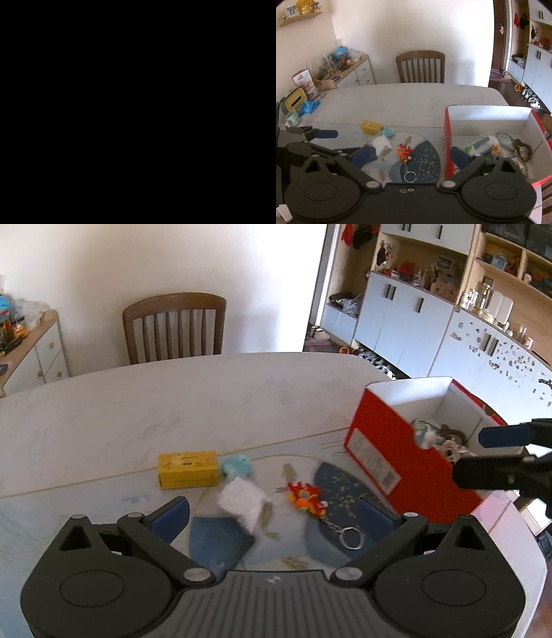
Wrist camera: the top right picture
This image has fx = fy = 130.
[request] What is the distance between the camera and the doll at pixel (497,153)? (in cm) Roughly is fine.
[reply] 24 cm
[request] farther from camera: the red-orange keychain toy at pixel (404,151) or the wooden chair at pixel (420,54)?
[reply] The wooden chair
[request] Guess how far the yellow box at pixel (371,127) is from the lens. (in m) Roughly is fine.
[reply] 0.39 m
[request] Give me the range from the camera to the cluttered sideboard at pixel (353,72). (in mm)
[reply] 972 mm
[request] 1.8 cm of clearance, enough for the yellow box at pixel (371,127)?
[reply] Nope
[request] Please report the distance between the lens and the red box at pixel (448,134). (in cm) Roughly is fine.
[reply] 26 cm
